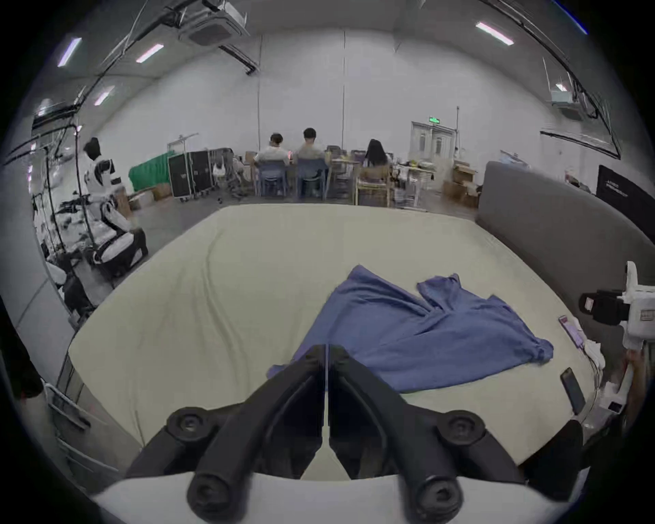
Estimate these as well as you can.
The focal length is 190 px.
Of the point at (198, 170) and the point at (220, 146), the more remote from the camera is the point at (220, 146).
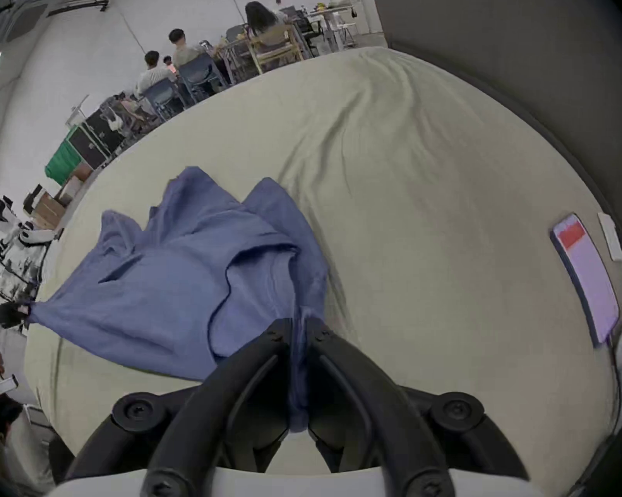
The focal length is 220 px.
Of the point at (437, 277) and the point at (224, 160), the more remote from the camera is the point at (224, 160).
